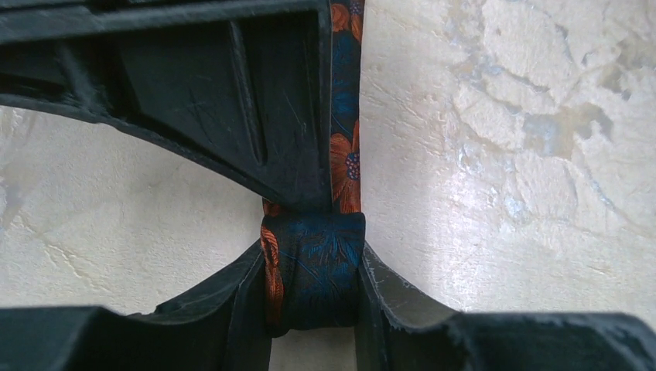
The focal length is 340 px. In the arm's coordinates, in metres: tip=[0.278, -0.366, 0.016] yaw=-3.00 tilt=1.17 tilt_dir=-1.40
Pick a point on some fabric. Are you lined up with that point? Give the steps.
Fabric: pixel (312, 243)
Where the gripper would land, going straight down: (315, 241)
Error right in the picture ~ 0.002 m
Error up in the picture ~ -0.006 m
Picture right, in the arm's axes = (cos(yaw), sin(yaw)) = (cos(-3.00), sin(-3.00)) = (-0.990, -0.141)
Picture up, in the arm's axes = (-sin(yaw), cos(yaw)) = (0.141, -0.990)
Move = error right * picture right + error up * picture up = 0.002 * (-0.990, -0.141) + (-0.006) * (0.141, -0.990) = (-0.003, 0.006) m
Target = tip + move = (0.278, -0.366) + (-0.003, 0.006) = (0.275, -0.360) m
Distance to move = sqrt((-0.003)**2 + 0.006**2) = 0.007 m
Lined up (within 0.02 m)? 0.007 < 0.02, so yes
